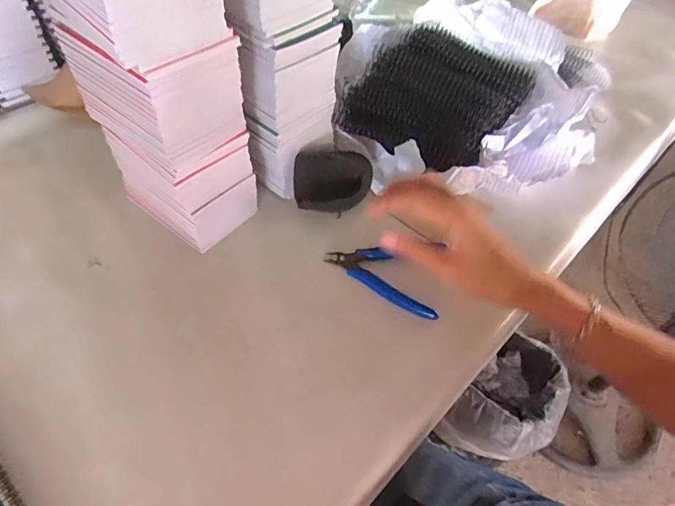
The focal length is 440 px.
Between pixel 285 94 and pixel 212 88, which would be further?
pixel 285 94

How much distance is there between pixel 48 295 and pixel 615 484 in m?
1.200

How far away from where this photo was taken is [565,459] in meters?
1.053

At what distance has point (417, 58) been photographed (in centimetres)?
49.5

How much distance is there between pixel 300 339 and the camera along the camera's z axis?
1.276ft

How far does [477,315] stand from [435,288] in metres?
0.044

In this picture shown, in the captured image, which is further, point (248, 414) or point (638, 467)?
point (638, 467)

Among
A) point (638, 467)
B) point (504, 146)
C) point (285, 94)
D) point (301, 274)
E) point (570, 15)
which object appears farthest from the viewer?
point (638, 467)

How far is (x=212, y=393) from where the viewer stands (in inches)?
13.79

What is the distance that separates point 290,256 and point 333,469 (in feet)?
0.678

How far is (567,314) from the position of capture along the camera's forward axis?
1.131 ft

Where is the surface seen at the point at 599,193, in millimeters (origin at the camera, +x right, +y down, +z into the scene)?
(313, -71, 520)

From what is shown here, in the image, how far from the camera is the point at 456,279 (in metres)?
0.363

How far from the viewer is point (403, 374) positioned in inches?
14.84

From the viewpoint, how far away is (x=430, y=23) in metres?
0.562

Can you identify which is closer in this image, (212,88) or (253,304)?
(212,88)

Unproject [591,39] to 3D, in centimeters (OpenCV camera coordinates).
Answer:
(43.1, -36.2, 73.9)

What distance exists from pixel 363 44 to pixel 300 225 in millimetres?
259

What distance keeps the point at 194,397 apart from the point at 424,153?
0.321m

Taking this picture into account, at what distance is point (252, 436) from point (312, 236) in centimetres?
21.8

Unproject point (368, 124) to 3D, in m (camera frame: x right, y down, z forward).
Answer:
(0.035, -0.145, 0.490)

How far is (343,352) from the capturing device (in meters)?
0.382

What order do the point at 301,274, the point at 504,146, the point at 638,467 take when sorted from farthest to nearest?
the point at 638,467, the point at 504,146, the point at 301,274
